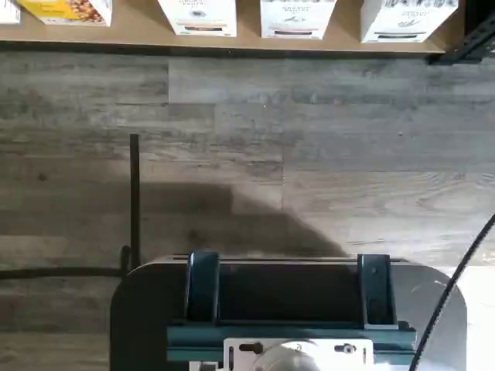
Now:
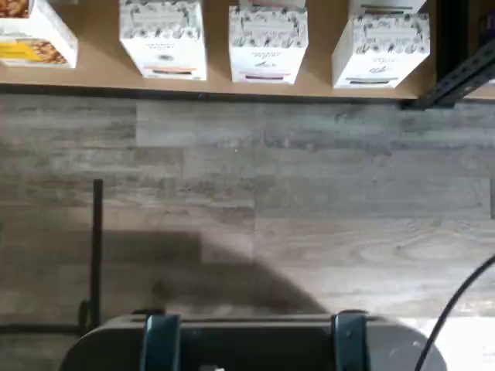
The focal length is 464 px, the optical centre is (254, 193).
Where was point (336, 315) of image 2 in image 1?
[361, 255]
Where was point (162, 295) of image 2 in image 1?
[196, 242]
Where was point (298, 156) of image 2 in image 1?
[326, 111]
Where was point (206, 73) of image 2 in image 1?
[236, 29]
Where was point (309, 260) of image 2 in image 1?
[335, 211]
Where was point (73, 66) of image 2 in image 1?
[108, 24]
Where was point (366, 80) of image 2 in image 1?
[394, 34]
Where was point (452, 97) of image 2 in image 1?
[479, 52]
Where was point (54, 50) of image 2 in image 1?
[91, 8]
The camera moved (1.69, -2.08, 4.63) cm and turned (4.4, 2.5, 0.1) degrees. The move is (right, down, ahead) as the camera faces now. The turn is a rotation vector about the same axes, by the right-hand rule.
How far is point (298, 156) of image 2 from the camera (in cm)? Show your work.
Same point in image 1: (326, 111)
Lens distortion: small
Corrected for the turn = (326, 111) rotated by (-4.4, -2.5, -0.1) degrees = (305, 148)
Shift in y = 148 - 156 = -8 px, too small to triangulate
Depth by eye ~ 96.4 cm
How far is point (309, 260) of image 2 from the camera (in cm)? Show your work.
Same point in image 1: (335, 211)
Lens distortion: small
Corrected for the turn = (335, 211) rotated by (-4.4, -2.5, -0.1) degrees = (315, 247)
Shift in y = 247 - 260 = -13 px
Pixels from centre = 247 - 193 = 54 px
Depth = (focal length * move down - pixels from centre * move ahead) / shift = (464 * (-2.08) - 54 * 4.63) / (-13) = (-965.12 - 250.02) / (-13) = -1215.14 / (-13) = 93.5 cm
